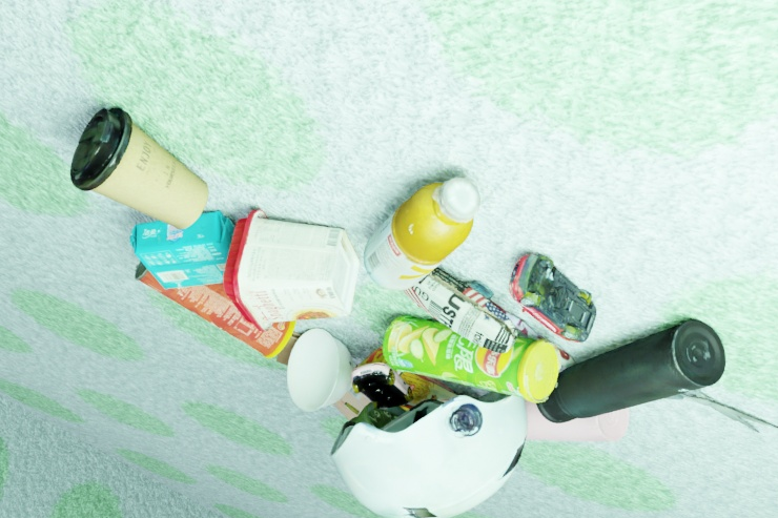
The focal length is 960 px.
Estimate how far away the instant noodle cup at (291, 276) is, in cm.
108.2
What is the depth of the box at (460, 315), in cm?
105.0
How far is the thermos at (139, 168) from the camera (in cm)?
101.7
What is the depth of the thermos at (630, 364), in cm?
105.3
